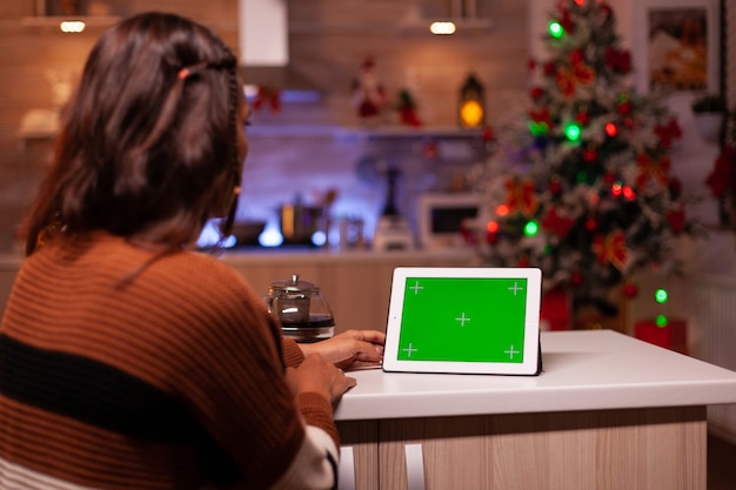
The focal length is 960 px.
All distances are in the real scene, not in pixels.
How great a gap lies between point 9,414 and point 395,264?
13.3 ft

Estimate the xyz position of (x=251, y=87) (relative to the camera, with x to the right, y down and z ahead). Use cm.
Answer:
(-62, -84, 509)

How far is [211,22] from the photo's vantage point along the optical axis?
215 inches

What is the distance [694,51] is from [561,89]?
79 centimetres

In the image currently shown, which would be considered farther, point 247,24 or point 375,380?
point 247,24

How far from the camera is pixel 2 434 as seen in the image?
1129mm

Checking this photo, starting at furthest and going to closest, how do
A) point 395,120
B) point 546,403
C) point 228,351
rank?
point 395,120 > point 546,403 > point 228,351

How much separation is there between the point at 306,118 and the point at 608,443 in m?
4.19

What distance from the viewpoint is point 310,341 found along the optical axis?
5.84 ft

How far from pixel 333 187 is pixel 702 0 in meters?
2.22

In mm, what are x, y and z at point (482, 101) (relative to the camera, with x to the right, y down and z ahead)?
(660, -825, 5512)

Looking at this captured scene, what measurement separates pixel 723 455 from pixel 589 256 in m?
1.01

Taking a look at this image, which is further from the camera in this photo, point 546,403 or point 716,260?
point 716,260

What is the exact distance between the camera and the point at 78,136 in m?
1.09

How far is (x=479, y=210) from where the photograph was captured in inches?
215

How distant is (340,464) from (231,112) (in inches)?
24.3

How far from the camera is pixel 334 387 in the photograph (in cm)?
141

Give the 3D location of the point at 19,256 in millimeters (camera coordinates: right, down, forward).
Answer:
(-1824, 62, 5012)

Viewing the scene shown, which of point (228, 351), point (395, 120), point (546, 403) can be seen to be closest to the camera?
point (228, 351)

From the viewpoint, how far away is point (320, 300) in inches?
72.4

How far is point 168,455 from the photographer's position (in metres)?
1.06

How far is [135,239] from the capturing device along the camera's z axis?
3.53 ft

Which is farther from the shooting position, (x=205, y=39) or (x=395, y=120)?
(x=395, y=120)
